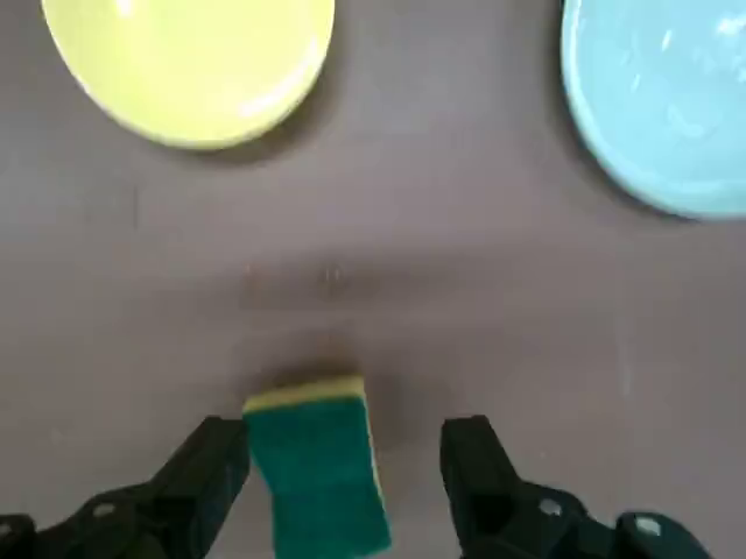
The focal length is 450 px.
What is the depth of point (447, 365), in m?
0.272
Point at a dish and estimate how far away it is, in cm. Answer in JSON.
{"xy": [192, 64], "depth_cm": 22.5}
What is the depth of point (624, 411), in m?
0.283
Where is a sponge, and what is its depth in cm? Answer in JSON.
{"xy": [317, 460], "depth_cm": 25.0}
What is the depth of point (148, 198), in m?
0.246
